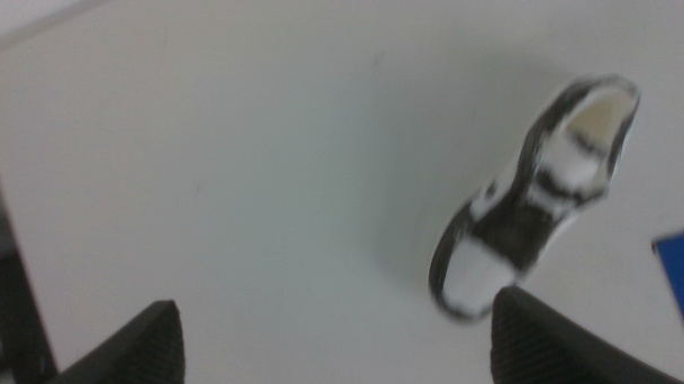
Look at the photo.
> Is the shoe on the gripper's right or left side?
right
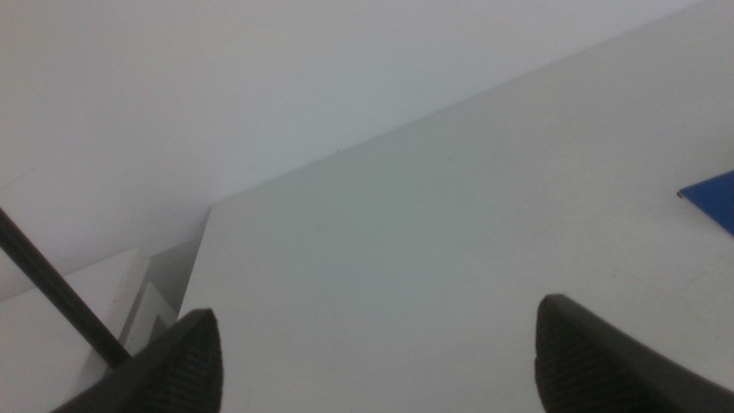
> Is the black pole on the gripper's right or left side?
left
